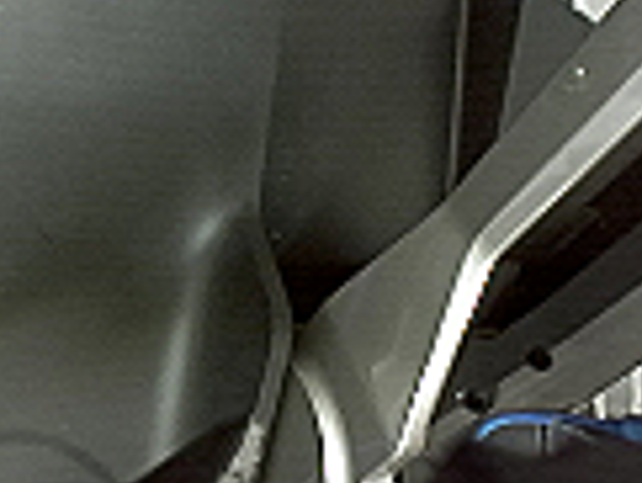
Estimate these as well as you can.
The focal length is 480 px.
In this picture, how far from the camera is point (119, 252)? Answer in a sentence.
From the viewpoint of this photo, point (119, 252) is 214 mm away.

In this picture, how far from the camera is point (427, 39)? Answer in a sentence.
From the viewpoint of this photo, point (427, 39) is 352 mm away.

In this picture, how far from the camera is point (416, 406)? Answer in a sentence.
From the viewpoint of this photo, point (416, 406) is 185 mm away.

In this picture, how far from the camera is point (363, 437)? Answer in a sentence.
From the viewpoint of this photo, point (363, 437) is 198 mm away.

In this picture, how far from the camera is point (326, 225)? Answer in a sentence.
From the viewpoint of this photo, point (326, 225) is 315 mm away.

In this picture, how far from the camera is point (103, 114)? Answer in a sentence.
From the viewpoint of this photo, point (103, 114) is 201 mm away.

